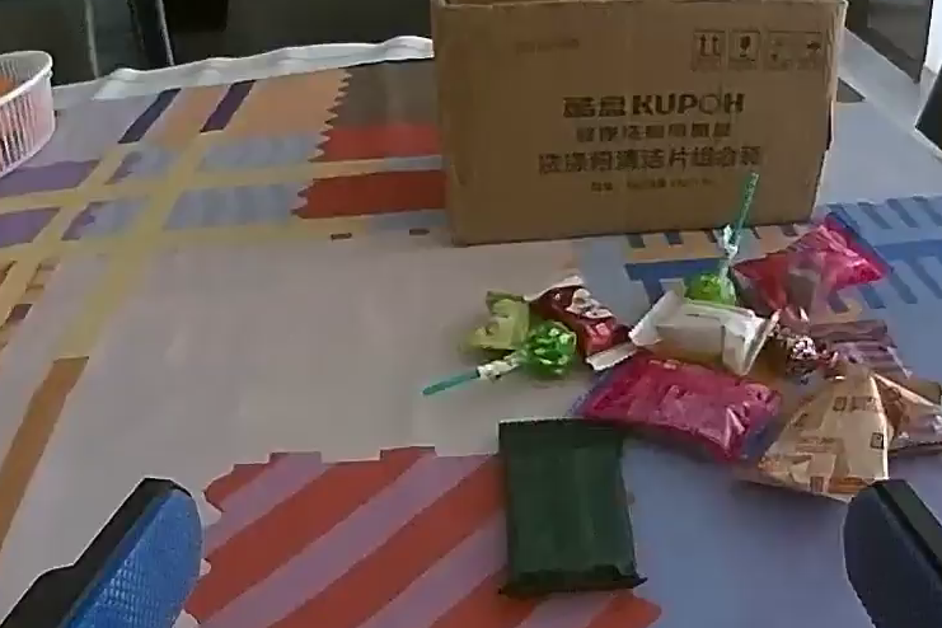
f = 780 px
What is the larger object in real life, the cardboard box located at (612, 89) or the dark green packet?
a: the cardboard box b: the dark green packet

a: the cardboard box

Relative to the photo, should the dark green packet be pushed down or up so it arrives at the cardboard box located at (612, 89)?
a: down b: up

b: up

